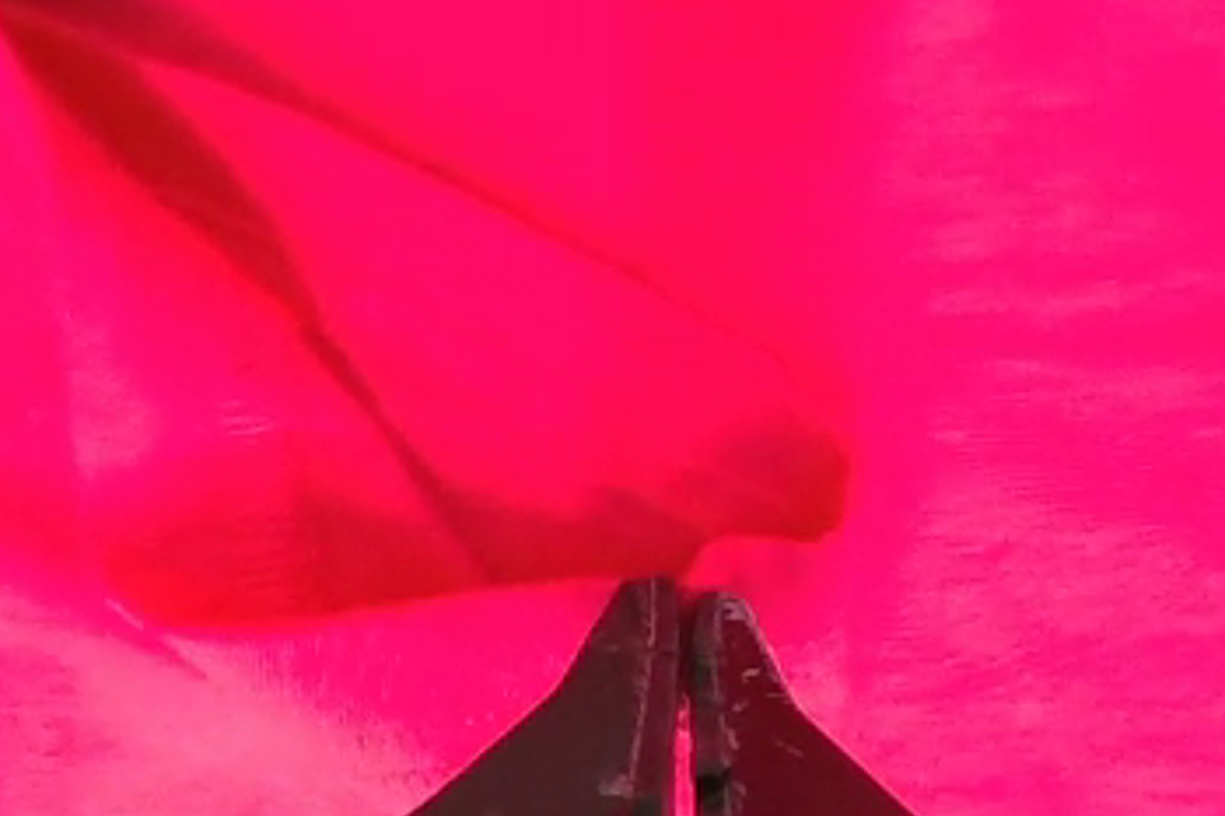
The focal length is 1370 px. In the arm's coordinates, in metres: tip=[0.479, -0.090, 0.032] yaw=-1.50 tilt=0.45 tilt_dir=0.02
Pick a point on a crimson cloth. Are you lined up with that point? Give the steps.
Crimson cloth: at (1090, 148)
Where the gripper would land: (690, 556)
Gap right in the image ≈ 0.042 m
Gap up in the image ≈ 0.049 m
Image right, in the arm's axes = (cos(yaw), sin(yaw)) = (cos(-1.50), sin(-1.50)) = (0.071, -0.997)
Image up, in the arm's axes = (-sin(yaw), cos(yaw)) = (0.997, 0.071)
Move = gap right * image right + gap up * image up = 0.042 * (0.071, -0.997) + 0.049 * (0.997, 0.071) = (0.052, -0.038) m
Goal = tip + move = (0.479, -0.090) + (0.052, -0.038) = (0.531, -0.128) m
Length of the move = sqrt(0.052^2 + (-0.038)^2) = 0.064 m
Lined up (within 0.02 m)? 0.064 >= 0.02, so no
